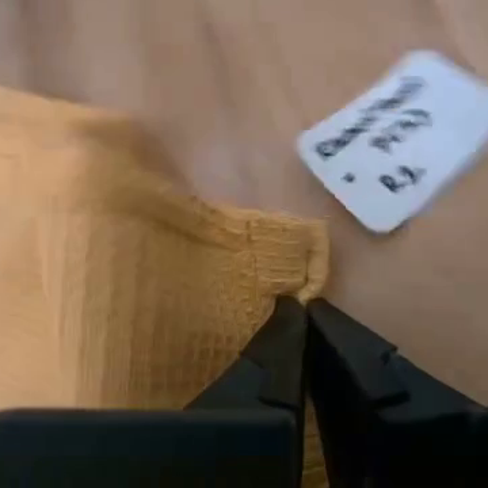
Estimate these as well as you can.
**Question:** From the small white label @ [392, 148], in which camera directions and by how much does the cloth @ [133, 266] lie? Left/right, up/down, forward/back please. Answer in inches.
**Answer:** left by 2.8 inches, down by 1.3 inches, back by 0.5 inches

**Question:** With the gripper camera view in mind, would the small white label be narrower than 4 inches? (Y/N)
**Answer:** Y

